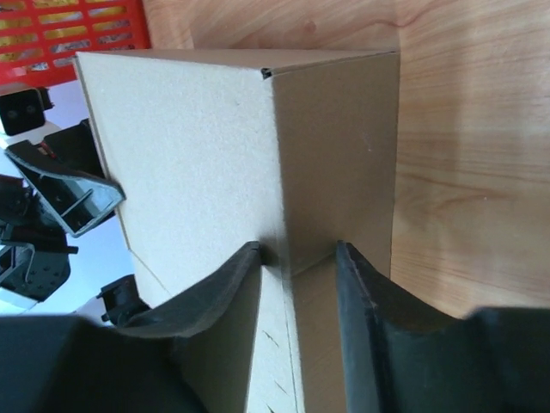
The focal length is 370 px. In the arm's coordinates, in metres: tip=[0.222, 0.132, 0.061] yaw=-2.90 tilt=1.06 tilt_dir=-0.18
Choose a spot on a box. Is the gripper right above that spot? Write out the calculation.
Box: pixel (247, 135)
Where the gripper would land: (283, 249)
Offset right in the image ~ -0.007 m
Offset up in the image ~ 0.047 m
Image right, in the arm's axes = (cos(yaw), sin(yaw)) = (cos(-2.90), sin(-2.90)) = (-0.971, -0.239)
Image up, in the arm's axes = (-sin(yaw), cos(yaw)) = (0.239, -0.971)
Move = offset right * image right + offset up * image up = -0.007 * (-0.971, -0.239) + 0.047 * (0.239, -0.971) = (0.018, -0.044) m
Target = tip + move = (0.222, 0.132) + (0.018, -0.044) = (0.240, 0.088) m
Distance to move = sqrt(0.018**2 + (-0.044)**2) = 0.048 m
Lined up (within 0.02 m)? 0.048 >= 0.02, so no
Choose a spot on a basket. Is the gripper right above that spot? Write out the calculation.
Basket: pixel (9, 40)
Where the gripper would land: (283, 249)
Offset right in the image ~ -0.397 m
Offset up in the image ~ 0.055 m
Image right, in the arm's axes = (cos(yaw), sin(yaw)) = (cos(-2.90), sin(-2.90)) = (-0.971, -0.239)
Image up, in the arm's axes = (-sin(yaw), cos(yaw)) = (0.239, -0.971)
Move = offset right * image right + offset up * image up = -0.397 * (-0.971, -0.239) + 0.055 * (0.239, -0.971) = (0.399, 0.041) m
Target = tip + move = (0.222, 0.132) + (0.399, 0.041) = (0.621, 0.173) m
Distance to move = sqrt(0.399**2 + 0.041**2) = 0.401 m
Lined up (within 0.02 m)? 0.401 >= 0.02, so no
